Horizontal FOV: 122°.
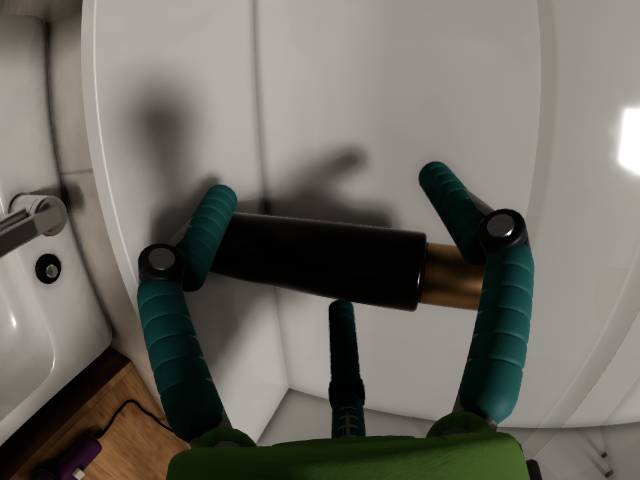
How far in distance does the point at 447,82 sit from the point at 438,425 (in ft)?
0.514

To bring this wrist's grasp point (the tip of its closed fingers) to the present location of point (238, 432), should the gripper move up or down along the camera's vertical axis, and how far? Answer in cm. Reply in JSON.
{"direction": "down", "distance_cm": 3.9}

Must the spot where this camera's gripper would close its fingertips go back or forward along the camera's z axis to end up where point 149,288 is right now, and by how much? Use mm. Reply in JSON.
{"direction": "back", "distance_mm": 61}

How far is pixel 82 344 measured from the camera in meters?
0.393

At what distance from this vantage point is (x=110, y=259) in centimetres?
35.9

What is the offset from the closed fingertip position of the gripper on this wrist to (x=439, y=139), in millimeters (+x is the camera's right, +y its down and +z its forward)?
(60, -56, 22)

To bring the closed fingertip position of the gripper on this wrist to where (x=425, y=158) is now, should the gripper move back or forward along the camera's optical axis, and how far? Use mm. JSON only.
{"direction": "forward", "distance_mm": 29}

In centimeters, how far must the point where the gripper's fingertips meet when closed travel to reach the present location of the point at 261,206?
9.1

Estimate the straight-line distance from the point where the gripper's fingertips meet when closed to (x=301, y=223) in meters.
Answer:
0.016

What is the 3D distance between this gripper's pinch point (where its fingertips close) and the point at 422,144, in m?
0.079

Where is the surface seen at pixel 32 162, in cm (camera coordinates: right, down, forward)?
(-41.9, -11.3, 28.6)

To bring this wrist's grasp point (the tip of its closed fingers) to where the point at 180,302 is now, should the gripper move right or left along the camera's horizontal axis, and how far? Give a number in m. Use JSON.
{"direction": "left", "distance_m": 0.042}

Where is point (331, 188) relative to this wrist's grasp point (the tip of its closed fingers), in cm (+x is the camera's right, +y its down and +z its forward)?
(0.2, -3.3, 5.7)

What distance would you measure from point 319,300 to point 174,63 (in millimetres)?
184

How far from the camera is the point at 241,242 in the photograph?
13.1 cm

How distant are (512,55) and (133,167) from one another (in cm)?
19.1

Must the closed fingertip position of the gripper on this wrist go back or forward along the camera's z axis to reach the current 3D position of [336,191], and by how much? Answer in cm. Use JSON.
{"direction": "forward", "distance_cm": 5.6}

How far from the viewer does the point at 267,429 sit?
244 millimetres

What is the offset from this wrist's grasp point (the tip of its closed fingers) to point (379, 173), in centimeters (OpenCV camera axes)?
(2.9, -3.9, 4.2)

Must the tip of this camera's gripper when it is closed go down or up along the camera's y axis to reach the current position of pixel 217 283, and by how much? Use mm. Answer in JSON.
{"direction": "down", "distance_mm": 25}
